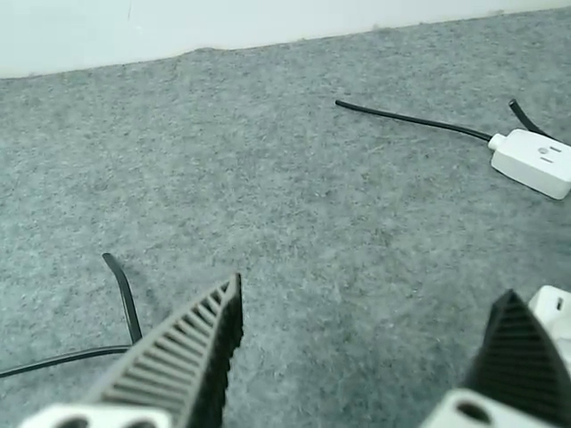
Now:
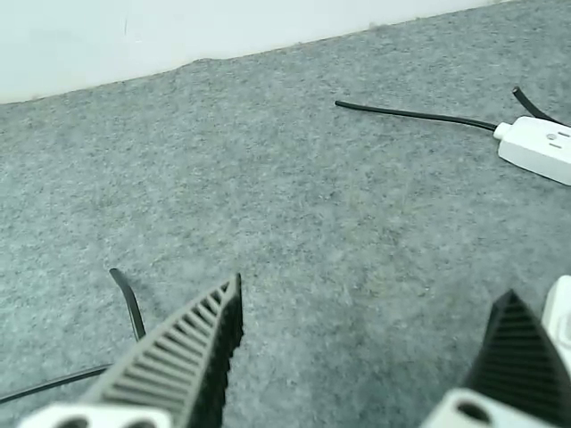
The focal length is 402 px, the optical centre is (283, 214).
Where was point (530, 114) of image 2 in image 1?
[524, 127]
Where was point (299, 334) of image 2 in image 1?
[288, 328]
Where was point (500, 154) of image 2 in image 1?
[492, 164]
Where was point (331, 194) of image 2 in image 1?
[326, 193]
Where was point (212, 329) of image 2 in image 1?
on the gripper
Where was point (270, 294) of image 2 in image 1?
[262, 288]
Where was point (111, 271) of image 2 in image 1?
[104, 256]
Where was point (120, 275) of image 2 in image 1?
[113, 260]
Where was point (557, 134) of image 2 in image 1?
[548, 148]
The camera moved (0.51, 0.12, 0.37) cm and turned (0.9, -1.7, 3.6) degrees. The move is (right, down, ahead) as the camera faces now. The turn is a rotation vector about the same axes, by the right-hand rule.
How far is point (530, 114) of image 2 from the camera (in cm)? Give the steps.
In image 1: (524, 127)
Lens distortion: small
With the camera's turn undone = (524, 127) rotated by (-0.9, 1.7, -3.6) degrees = (534, 117)
Disparity in x = 534 - 530 = 4 px, too small to triangulate
Depth by eye ≈ 30.0 cm
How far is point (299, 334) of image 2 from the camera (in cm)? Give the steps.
In image 1: (288, 328)
Lens distortion: small
With the camera's turn undone = (288, 328) rotated by (-0.9, 1.7, -3.6) degrees = (307, 334)
Disparity in x = 307 - 299 = 8 px, too small to triangulate
Depth by eye ≈ 21.9 cm
